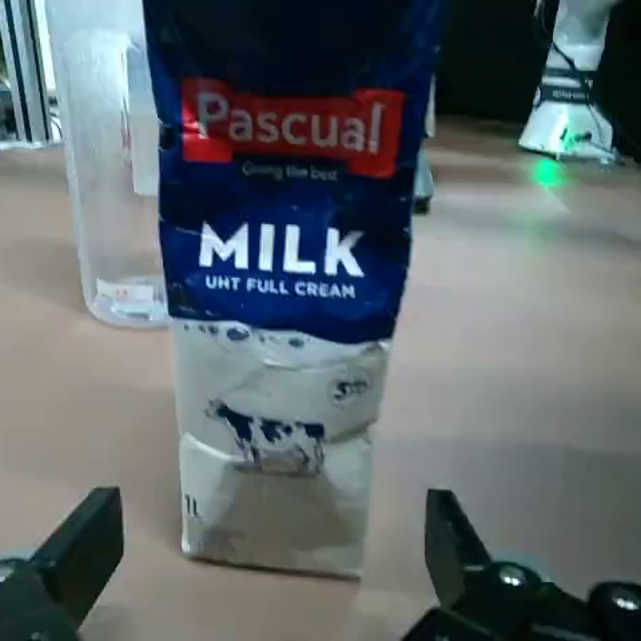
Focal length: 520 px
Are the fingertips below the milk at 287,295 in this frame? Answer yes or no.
yes
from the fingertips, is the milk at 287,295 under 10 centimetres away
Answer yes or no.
yes
